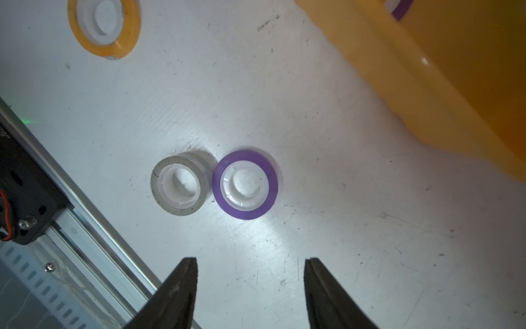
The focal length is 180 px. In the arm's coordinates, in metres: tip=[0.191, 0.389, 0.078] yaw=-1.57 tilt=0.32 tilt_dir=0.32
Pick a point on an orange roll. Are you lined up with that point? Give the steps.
Orange roll: pixel (104, 27)
Going straight down, the gripper lands at: (265, 214)
Gap right in the image: about -0.128 m
Gap up in the image: about 0.141 m
Image right, in the arm's axes = (cos(yaw), sin(yaw)) = (cos(-1.57), sin(-1.57)) = (0.001, -1.000)
Image up, in the arm's axes = (-sin(yaw), cos(yaw)) = (1.000, 0.001)
Move = gap right * image right + gap up * image up = -0.128 * (0.001, -1.000) + 0.141 * (1.000, 0.001) = (0.141, 0.128) m
Goal = tip + move = (0.191, 0.389) + (0.141, 0.128) = (0.332, 0.517) m
Length of the move = sqrt(0.141^2 + 0.128^2) = 0.190 m
Lined up (within 0.02 m)? 0.190 >= 0.02, so no
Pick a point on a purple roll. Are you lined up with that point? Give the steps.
Purple roll: pixel (244, 185)
Going straight down, the gripper lands at: (265, 214)
Gap right in the image: about -0.018 m
Gap up in the image: about 0.024 m
Image right, in the arm's axes = (cos(yaw), sin(yaw)) = (cos(-1.57), sin(-1.57)) = (0.001, -1.000)
Image up, in the arm's axes = (-sin(yaw), cos(yaw)) = (1.000, 0.001)
Move = gap right * image right + gap up * image up = -0.018 * (0.001, -1.000) + 0.024 * (1.000, 0.001) = (0.024, 0.018) m
Goal = tip + move = (0.191, 0.389) + (0.024, 0.018) = (0.215, 0.407) m
Length of the move = sqrt(0.024^2 + 0.018^2) = 0.030 m
Lined up (within 0.02 m)? 0.030 >= 0.02, so no
